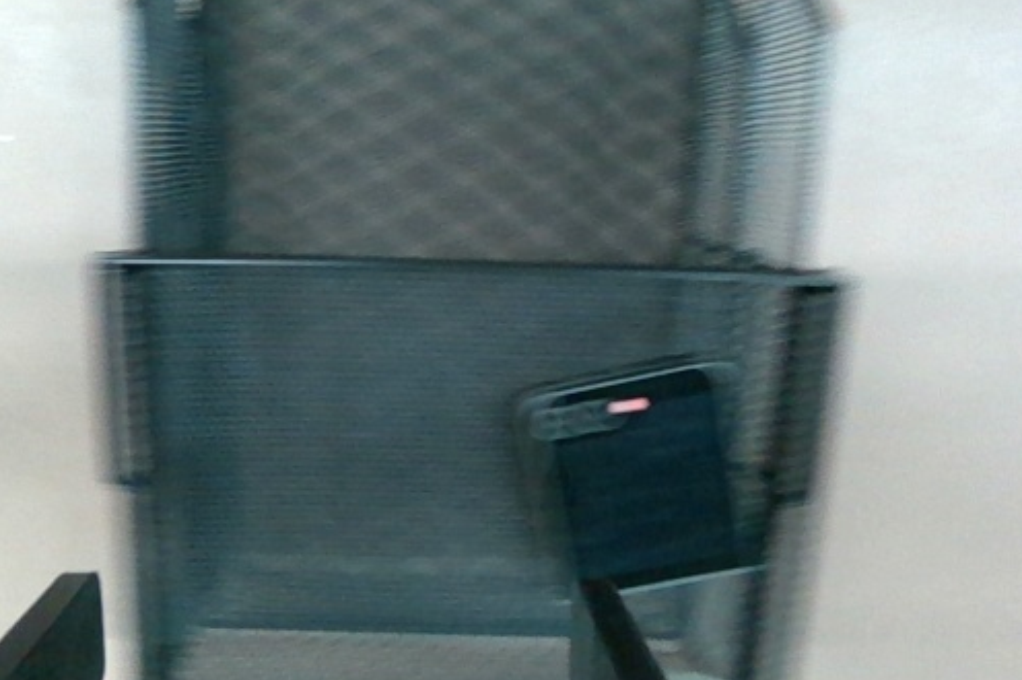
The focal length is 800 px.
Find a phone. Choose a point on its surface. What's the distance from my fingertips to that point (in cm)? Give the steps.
Where the fingertips would meet: at (344, 598), depth ≈ 16.4 cm
Phone: at (627, 448), depth ≈ 29.0 cm
Forward = object depth - fingertip depth = 29.0 - 16.4 = 12.6 cm
Right of the fingertips ≈ 9.5 cm
Down from the fingertips ≈ -0.9 cm
Total distance = √(forward² + right² + down²) = √(12.6² + 9.5² + (-0.9)²) = 15.8 cm
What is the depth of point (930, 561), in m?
0.44
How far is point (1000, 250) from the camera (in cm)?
41.0
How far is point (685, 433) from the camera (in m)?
0.29
